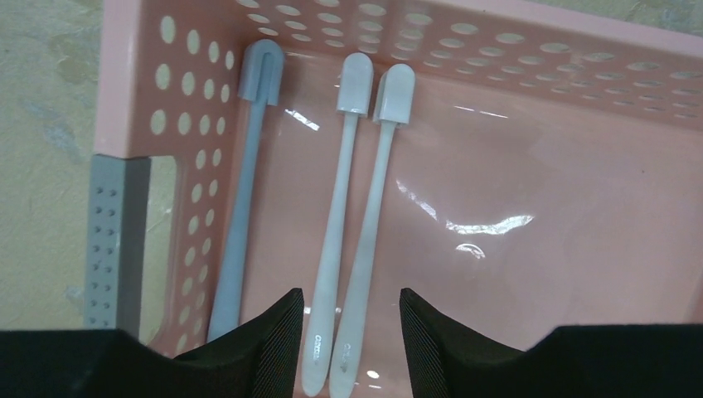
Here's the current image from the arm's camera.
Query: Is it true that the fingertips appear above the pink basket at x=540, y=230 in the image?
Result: Nope.
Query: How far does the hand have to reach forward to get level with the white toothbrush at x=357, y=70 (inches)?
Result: Close to 2.8 inches.
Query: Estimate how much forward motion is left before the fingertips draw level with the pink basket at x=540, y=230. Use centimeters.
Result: About 4.9 centimeters.
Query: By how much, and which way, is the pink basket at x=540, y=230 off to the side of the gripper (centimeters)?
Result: It's 10.2 centimeters right.
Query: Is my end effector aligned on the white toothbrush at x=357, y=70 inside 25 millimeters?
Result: Nope.
